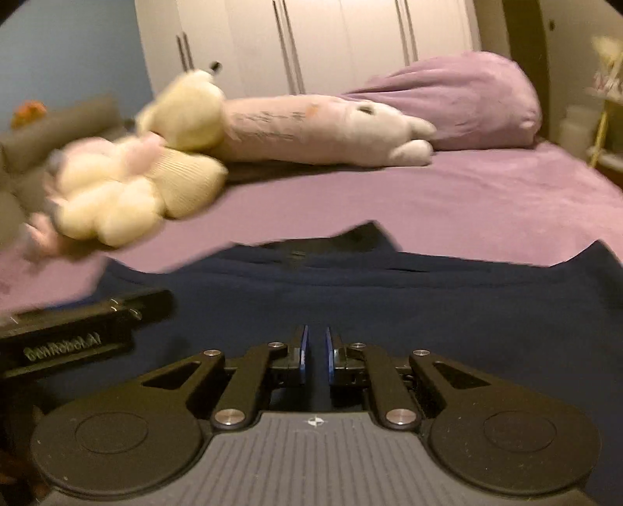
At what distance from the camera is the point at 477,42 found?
127.6 cm

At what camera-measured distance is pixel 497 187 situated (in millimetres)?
385

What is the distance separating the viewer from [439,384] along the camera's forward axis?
0.219ft

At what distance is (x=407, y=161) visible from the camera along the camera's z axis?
51.2 centimetres

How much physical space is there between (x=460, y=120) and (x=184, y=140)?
0.61m

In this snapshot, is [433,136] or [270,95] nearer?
[433,136]

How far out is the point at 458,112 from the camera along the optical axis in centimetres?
53.8

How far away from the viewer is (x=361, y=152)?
52.7 cm

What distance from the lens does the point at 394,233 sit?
0.34 metres

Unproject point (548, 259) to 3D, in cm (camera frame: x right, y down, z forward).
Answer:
(24.8, -0.4, 23.8)

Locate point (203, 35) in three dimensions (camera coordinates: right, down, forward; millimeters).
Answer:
(-852, -1718, 1566)

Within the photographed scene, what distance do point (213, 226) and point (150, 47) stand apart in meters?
2.42

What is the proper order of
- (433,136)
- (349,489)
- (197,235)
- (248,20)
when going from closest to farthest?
(349,489), (197,235), (433,136), (248,20)

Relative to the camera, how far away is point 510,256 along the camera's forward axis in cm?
25.7

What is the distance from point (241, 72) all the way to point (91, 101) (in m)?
1.09

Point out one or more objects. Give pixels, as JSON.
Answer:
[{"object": "navy garment", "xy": [389, 296]}]

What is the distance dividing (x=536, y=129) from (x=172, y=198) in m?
0.88

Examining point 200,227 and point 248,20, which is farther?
point 248,20
